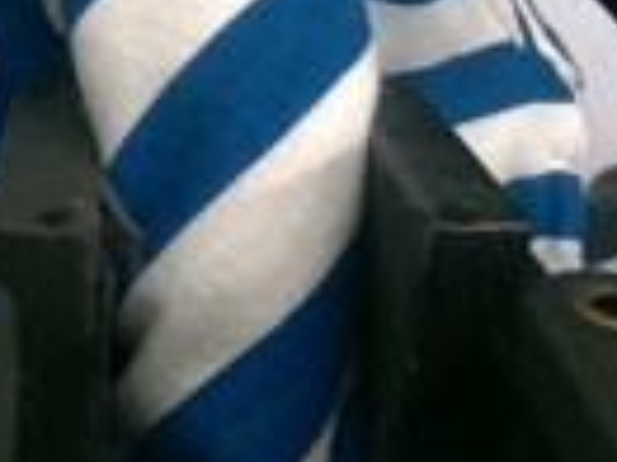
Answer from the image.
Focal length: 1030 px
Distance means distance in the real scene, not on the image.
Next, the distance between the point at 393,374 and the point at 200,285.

0.7 in.

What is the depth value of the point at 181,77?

3.3 in.

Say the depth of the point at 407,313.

3.3 in.

